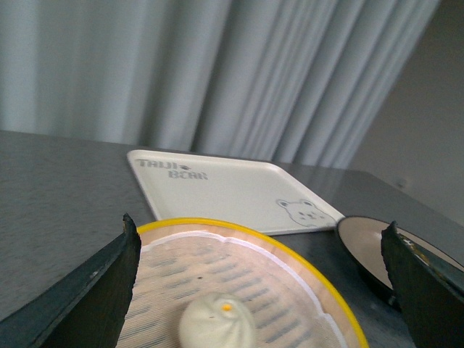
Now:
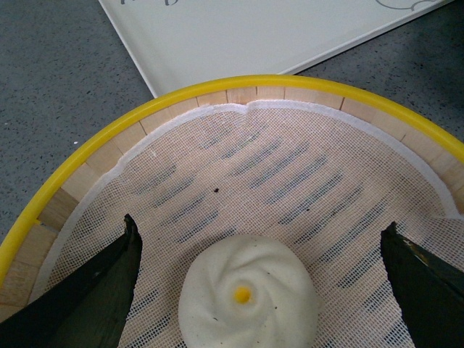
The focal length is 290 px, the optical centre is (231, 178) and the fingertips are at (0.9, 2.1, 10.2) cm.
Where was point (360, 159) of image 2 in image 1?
[279, 283]
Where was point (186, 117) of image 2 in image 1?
[192, 234]
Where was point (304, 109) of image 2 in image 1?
[254, 249]
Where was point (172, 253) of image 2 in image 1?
[170, 302]
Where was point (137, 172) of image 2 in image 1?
[155, 254]
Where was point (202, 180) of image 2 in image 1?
[192, 270]
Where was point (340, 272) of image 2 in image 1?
[266, 334]
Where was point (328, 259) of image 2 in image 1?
[259, 326]
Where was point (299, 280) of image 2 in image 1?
[251, 317]
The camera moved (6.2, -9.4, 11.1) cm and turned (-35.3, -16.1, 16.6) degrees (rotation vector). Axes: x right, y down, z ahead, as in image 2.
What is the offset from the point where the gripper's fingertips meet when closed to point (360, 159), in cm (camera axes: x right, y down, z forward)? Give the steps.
Same point in image 1: (279, 283)
Lens distortion: small
Without the rotation = (279, 283) rotated by (35.3, 16.1, -16.6) degrees = (374, 67)
Disparity in y = 67 - 159 = -92 px
Pixels from centre = 67 - 178 = -111 px
Depth = (focal length · move down - pixels from centre · move ahead) / disparity = (290 · (-9.4) - (-111) · 11.1) / (-92) = (-2726 - (-1232.1)) / (-92) = -1493.9 / (-92) = 16.2 cm
Right of the camera = (x - centre x) · depth / focal length = (360 - 231) · 16.2 / 290 = 7.2 cm
Down from the camera = (y - centre y) · depth / focal length = (159 - 178) · 16.2 / 290 = -1.1 cm
From the fingertips = (right, down, depth) - fingertips = (7.2, -1.1, 16.2) - (0.9, 2.1, 10.2) = (6.3, -3.2, 6.0) cm
If I closed now, would that point be between the fingertips? no
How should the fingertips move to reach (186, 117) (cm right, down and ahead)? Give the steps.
Same point in image 1: (192, 234)
Lens distortion: small
Without the rotation = (192, 234) rotated by (35.3, 16.1, -16.6) degrees = (267, 45)
Disparity in x = 267 - 186 = 81 px
Pixels from centre = 267 - 231 = 36 px
Depth = (focal length · move right - pixels from centre · move ahead) / disparity = (290 · 6.2 - 36 · 11.1) / 81 = (1798 - 399.6) / 81 = 1398.4 / 81 = 17.3 cm
Right of the camera = (x - centre x) · depth / focal length = (186 - 231) · 17.3 / 290 = -2.7 cm
Down from the camera = (y - centre y) · depth / focal length = (117 - 178) · 17.3 / 290 = -3.6 cm
From the fingertips = (right, down, depth) - fingertips = (-2.7, -3.6, 17.3) - (0.9, 2.1, 10.2) = (-3.6, -5.7, 7.1) cm
If I closed now, would that point be between the fingertips? no
